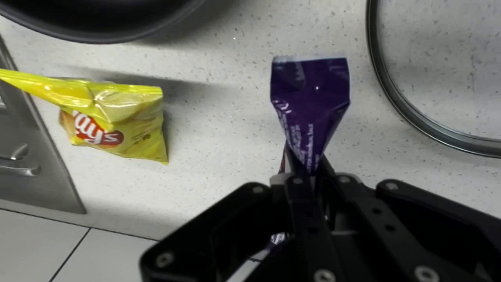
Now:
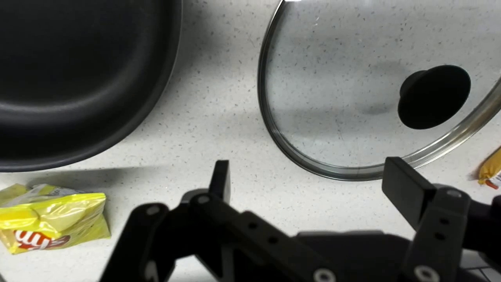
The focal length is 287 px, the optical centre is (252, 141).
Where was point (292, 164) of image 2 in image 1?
[389, 115]
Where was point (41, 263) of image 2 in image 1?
[104, 175]
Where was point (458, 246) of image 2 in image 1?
on the gripper
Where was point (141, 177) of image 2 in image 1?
[206, 98]
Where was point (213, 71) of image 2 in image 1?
out of view
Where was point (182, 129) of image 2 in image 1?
[260, 41]
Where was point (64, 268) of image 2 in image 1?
[122, 186]
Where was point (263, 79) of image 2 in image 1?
out of view
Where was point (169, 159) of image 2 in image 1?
[239, 80]
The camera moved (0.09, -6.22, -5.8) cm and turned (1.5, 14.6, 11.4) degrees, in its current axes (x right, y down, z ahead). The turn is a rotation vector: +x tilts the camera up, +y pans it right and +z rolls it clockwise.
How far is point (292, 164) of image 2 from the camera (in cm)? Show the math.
Same point in image 1: (389, 115)
Lens distortion: small
Corrected for the turn = (389, 115) rotated by (-1.5, -14.6, -11.4) degrees = (301, 107)
Disparity in y = 107 - 164 = -57 px
Pixels from centre = 107 - 141 = -34 px
Depth = (focal length * move down - pixels from centre * move ahead) / disparity = (287 * (-6.22) - (-34) * (-5.8)) / (-57) = (-1785.14 - 197.2) / (-57) = -1982.34 / (-57) = 34.8 cm
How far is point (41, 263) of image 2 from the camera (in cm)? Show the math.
Same point in image 1: (104, 175)
Lens distortion: small
Corrected for the turn = (104, 175) rotated by (-1.5, -14.6, -11.4) degrees = (7, 232)
Disparity in x = 7 - 41 = -34 px
Pixels from centre = 7 - 252 = -245 px
Depth = (focal length * move right - pixels from centre * move ahead) / disparity = (287 * 0.09 - (-245) * (-5.8)) / (-34) = (25.83 - 1421) / (-34) = -1395.17 / (-34) = 41.0 cm
